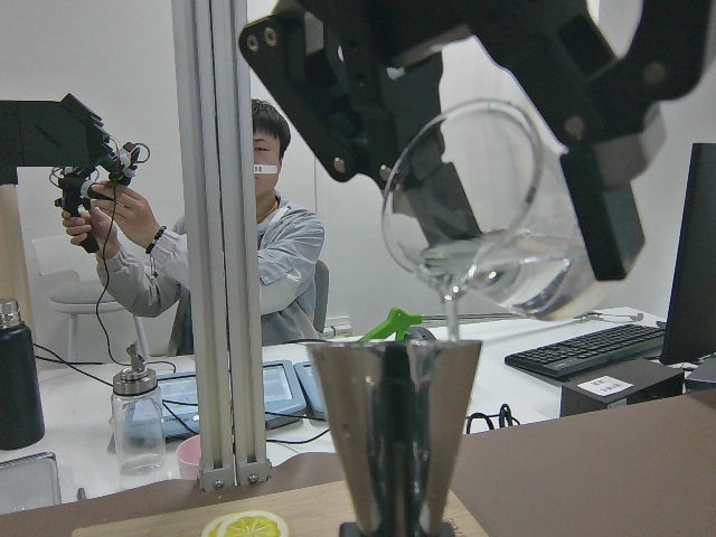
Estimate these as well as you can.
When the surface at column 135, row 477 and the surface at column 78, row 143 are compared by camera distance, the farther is the surface at column 78, row 143.
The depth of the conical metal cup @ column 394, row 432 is 123 millimeters.
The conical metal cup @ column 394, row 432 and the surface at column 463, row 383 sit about 21 millimeters from each other.
